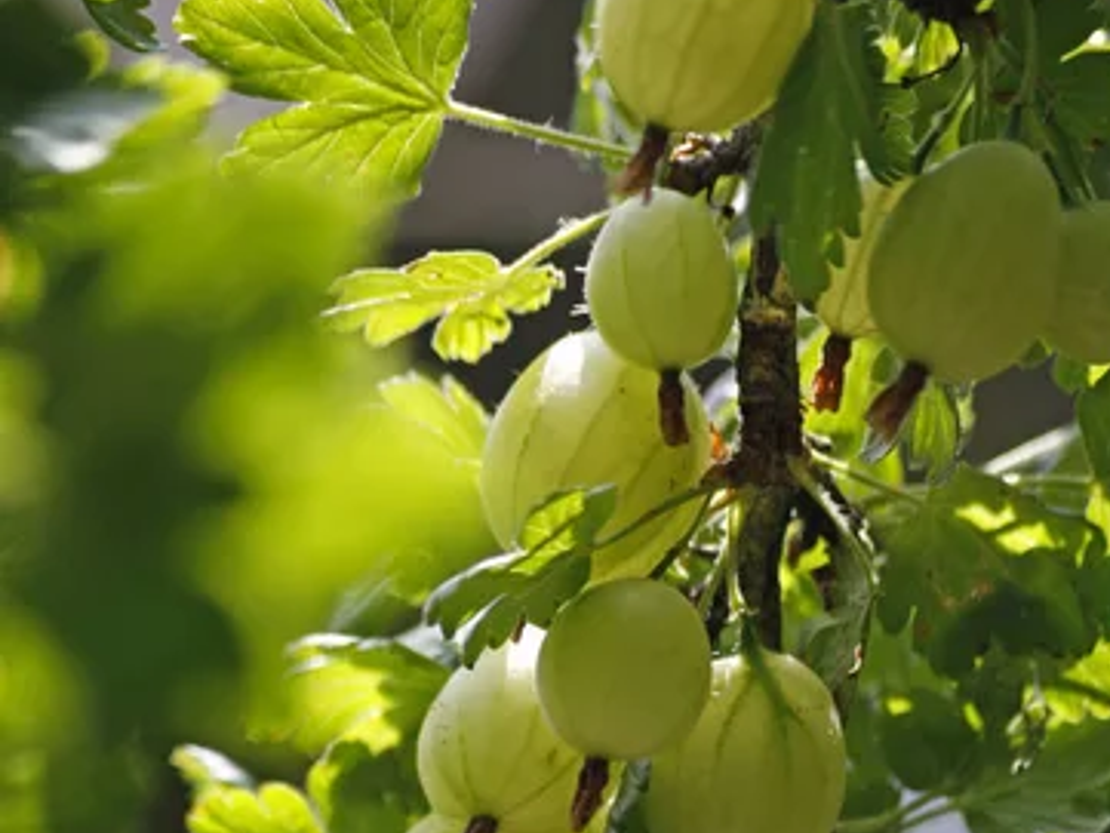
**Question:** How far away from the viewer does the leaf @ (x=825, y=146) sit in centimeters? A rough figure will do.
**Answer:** Estimated at 27 cm.

